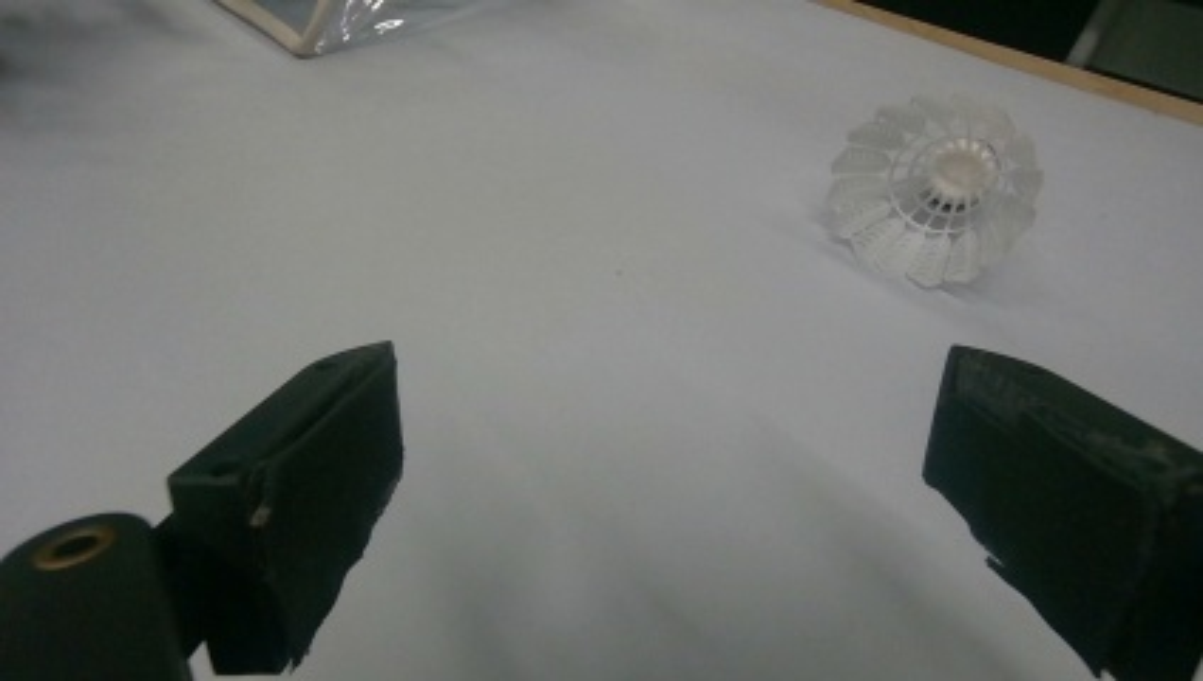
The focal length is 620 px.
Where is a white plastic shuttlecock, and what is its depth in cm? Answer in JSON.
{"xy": [934, 191], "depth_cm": 22.0}
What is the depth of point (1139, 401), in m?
0.178
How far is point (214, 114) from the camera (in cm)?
27.7
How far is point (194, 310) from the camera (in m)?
0.192
